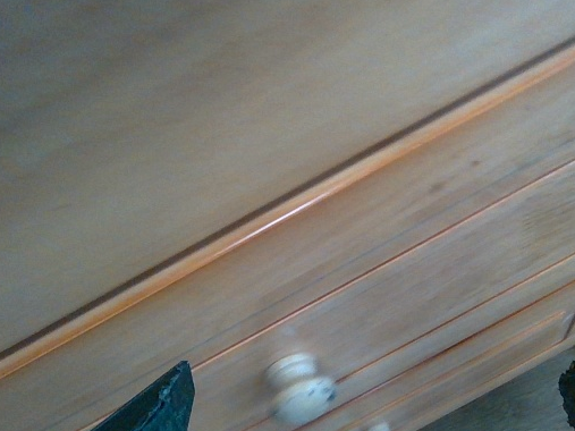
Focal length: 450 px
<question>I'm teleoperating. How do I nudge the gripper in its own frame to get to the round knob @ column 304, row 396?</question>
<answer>left by 0.018 m, down by 0.045 m, forward by 0.036 m</answer>
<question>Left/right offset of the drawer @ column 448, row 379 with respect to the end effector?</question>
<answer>right by 0.059 m</answer>
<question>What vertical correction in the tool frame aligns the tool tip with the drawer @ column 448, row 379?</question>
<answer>down by 0.116 m</answer>
